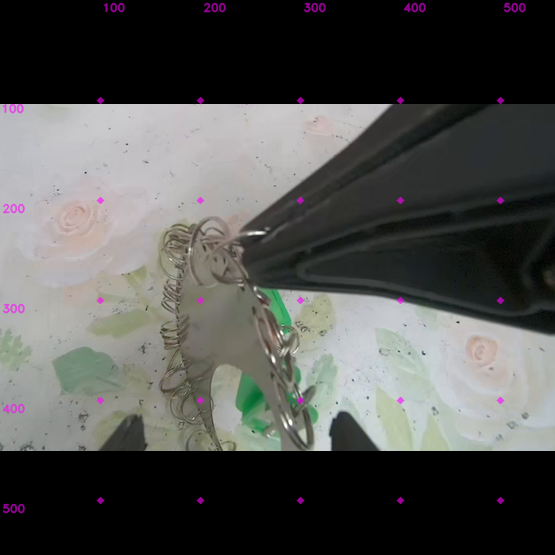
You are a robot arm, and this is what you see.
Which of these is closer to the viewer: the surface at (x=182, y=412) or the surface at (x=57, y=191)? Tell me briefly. The surface at (x=182, y=412), by the look of it.
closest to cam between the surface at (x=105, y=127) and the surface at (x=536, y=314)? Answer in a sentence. The surface at (x=536, y=314) is the nearer one.
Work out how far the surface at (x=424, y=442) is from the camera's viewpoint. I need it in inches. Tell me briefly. 10.4in from the camera.
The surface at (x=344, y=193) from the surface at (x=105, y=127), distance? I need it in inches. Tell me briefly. Around 13.8in.
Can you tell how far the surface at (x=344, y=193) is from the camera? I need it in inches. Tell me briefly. Roughly 2.6in.
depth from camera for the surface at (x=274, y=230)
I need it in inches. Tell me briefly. Maybe 2.9in.
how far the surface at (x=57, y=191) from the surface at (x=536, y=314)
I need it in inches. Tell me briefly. Roughly 13.4in in a straight line.
